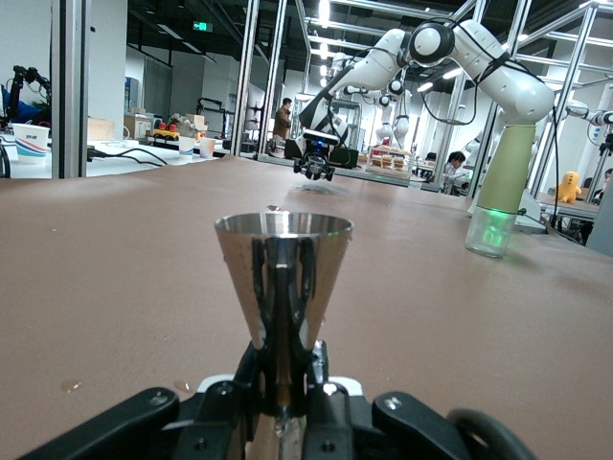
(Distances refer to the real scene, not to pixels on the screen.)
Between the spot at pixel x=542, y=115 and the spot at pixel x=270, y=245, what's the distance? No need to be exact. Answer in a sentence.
distance from the spot at pixel x=542, y=115 to the spot at pixel x=270, y=245 is roughly 1089 mm
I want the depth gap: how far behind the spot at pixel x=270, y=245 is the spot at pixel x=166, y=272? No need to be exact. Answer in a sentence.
From the camera, the spot at pixel x=166, y=272 is more distant than the spot at pixel x=270, y=245 by 269 mm.
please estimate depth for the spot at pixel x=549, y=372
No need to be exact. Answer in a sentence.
In this image, the depth of the spot at pixel x=549, y=372 is roughly 304 mm.
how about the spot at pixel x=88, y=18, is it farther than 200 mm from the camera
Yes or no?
Yes.
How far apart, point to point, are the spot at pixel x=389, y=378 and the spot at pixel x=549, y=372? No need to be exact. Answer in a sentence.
As the crow flies, the spot at pixel x=389, y=378 to the spot at pixel x=549, y=372 is 149 mm.
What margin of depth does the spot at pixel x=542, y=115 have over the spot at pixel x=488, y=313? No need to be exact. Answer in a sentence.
In this image, the spot at pixel x=542, y=115 is behind the spot at pixel x=488, y=313 by roughly 540 mm.
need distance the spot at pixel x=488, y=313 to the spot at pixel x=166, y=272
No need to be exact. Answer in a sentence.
The distance separating the spot at pixel x=488, y=313 and the spot at pixel x=166, y=272 is roughly 348 mm.
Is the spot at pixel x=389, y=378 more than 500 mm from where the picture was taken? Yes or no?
No.
